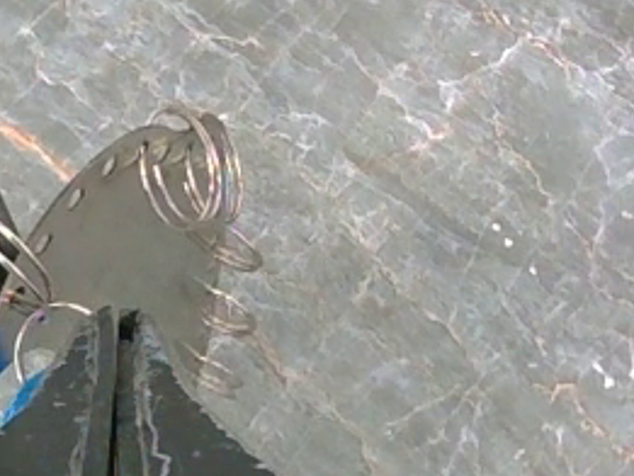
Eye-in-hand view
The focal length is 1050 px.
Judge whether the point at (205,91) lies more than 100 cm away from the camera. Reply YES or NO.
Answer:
NO
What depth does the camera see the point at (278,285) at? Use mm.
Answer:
399 mm
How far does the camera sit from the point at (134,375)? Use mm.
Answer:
114 mm
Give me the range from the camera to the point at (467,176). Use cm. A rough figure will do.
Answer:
42 cm
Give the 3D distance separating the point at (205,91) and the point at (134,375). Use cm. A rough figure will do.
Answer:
33 cm
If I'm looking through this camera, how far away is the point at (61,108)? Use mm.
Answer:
432 mm
